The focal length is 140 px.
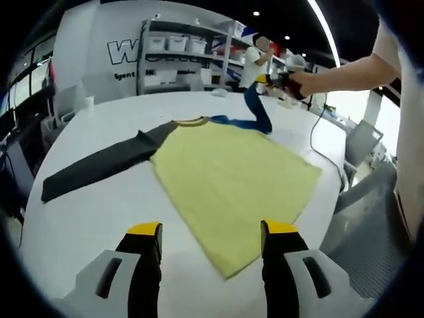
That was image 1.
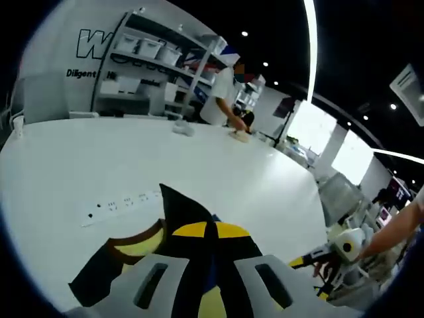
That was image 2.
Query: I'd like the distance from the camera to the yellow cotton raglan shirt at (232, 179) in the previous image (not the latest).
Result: 10.3 in
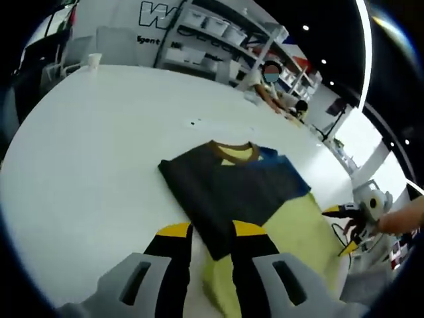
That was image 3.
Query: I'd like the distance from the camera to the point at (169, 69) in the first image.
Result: 86.9 in
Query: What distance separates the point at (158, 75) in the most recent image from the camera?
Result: 21.0 in
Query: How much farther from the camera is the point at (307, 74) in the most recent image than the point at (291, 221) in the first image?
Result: 119.0 in
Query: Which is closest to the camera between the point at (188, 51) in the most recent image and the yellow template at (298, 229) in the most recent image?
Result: the yellow template at (298, 229) in the most recent image
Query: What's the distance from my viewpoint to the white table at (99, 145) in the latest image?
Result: 6.6 in
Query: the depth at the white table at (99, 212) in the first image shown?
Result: 6.0 in
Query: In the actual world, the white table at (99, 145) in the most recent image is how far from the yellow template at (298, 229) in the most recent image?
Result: 15.3 in
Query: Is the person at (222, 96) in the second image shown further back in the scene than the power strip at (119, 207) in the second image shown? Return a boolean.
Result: true
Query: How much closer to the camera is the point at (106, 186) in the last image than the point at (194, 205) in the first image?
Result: 2.6 in
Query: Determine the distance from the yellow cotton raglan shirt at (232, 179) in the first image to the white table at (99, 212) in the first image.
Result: 9.6 in
